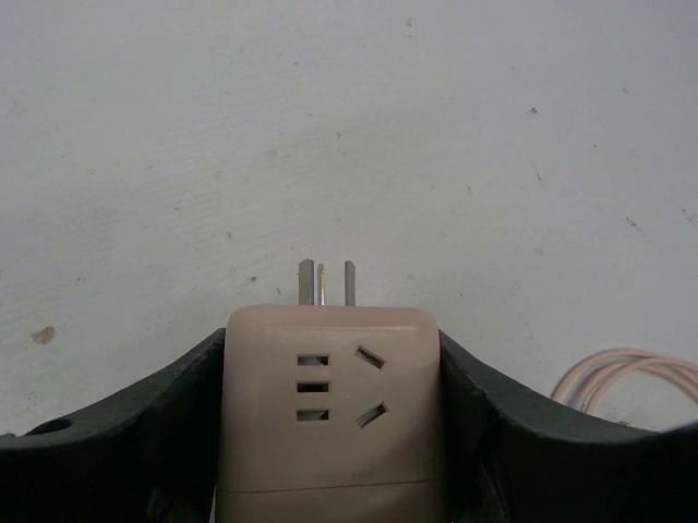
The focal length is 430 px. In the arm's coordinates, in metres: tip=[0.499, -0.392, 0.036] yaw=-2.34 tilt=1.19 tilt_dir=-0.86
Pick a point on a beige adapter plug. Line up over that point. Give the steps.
Beige adapter plug: pixel (331, 418)
Spot straight below the gripper: (332, 335)
Error right in the picture: about -0.009 m
Error up in the picture: about -0.027 m
Picture right, in the arm's axes = (cos(yaw), sin(yaw)) = (cos(-2.34), sin(-2.34)) = (-0.696, -0.718)
Picture up, in the arm's axes = (-sin(yaw), cos(yaw)) = (0.718, -0.696)
Move = error right * picture right + error up * picture up = -0.009 * (-0.696, -0.718) + (-0.027) * (0.718, -0.696) = (-0.013, 0.025) m
Target = tip + move = (0.499, -0.392) + (-0.013, 0.025) = (0.486, -0.367) m
Length of the move = sqrt((-0.013)^2 + 0.025^2) = 0.028 m
Already lined up (within 0.02 m)? 0.028 >= 0.02, so no
